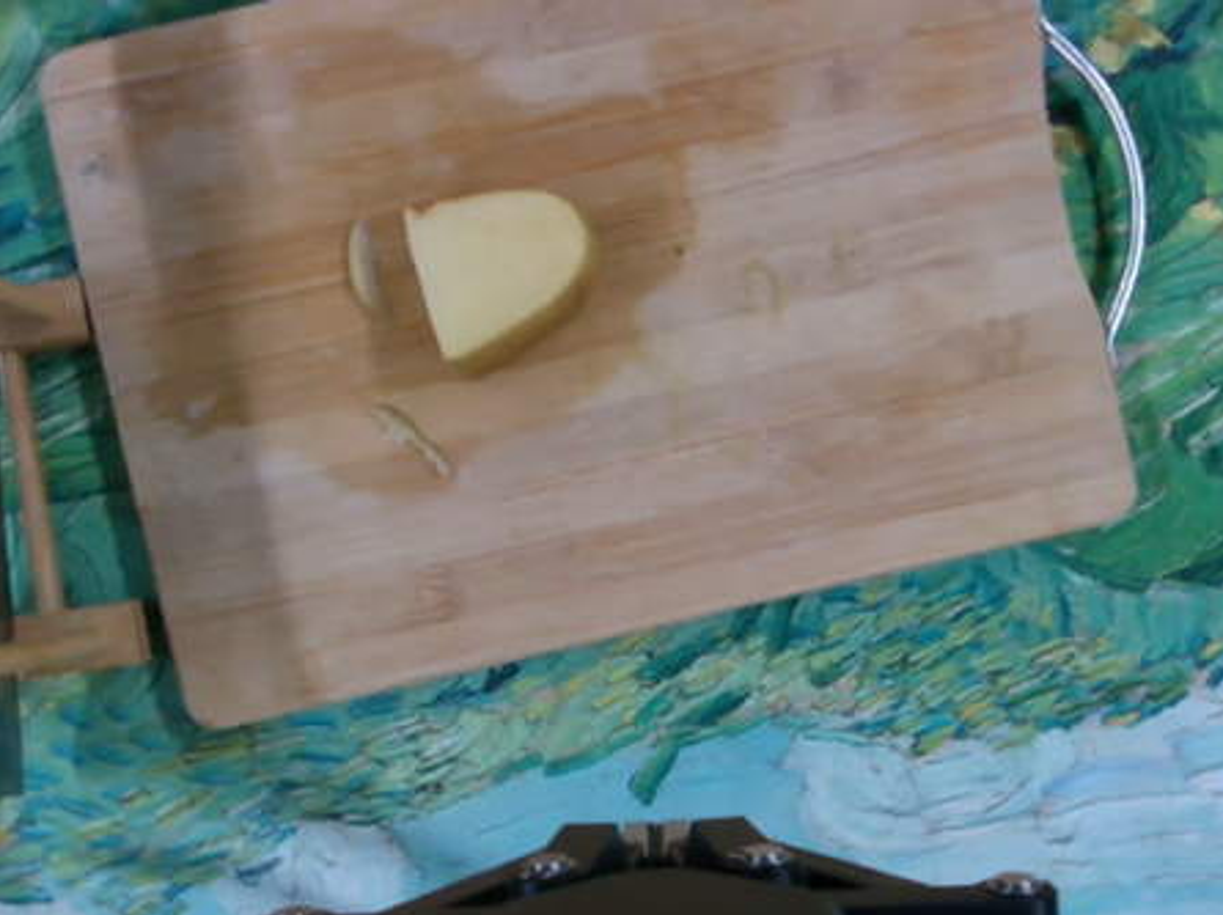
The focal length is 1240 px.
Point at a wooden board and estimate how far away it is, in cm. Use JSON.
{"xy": [812, 413], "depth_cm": 42.3}
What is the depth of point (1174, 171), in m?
0.438
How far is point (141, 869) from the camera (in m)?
0.440
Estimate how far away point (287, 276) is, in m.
0.421
